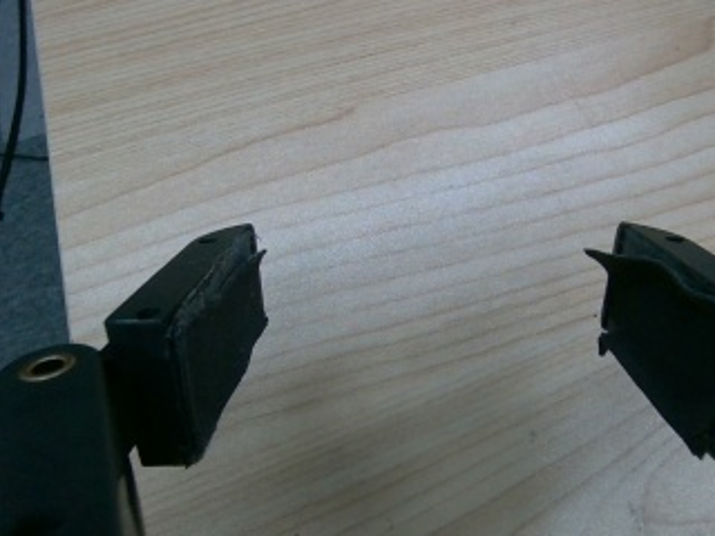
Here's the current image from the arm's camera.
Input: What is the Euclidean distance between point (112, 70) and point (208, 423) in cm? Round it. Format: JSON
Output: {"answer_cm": 13}
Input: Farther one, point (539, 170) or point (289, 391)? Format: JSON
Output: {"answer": "point (539, 170)"}
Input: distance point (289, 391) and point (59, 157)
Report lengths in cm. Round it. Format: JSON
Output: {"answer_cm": 10}
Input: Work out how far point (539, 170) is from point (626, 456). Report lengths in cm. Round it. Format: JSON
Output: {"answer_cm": 8}
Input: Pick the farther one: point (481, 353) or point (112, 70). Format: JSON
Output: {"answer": "point (112, 70)"}
